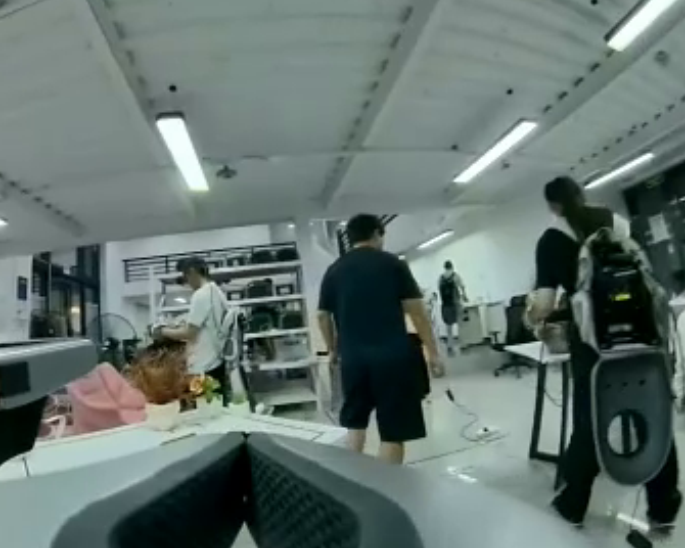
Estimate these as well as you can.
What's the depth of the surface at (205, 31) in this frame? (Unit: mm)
Roughly 1512 millimeters from the viewpoint.

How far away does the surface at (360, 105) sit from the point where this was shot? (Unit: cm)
Somewhere near 265.6 centimeters.

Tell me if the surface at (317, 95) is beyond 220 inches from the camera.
no

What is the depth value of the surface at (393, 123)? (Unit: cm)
Roughly 300.4 centimeters.

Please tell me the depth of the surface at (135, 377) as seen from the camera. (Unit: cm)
Close to 74.4 centimeters.

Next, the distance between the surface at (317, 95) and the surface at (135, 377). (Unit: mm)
I get 2493 millimeters.

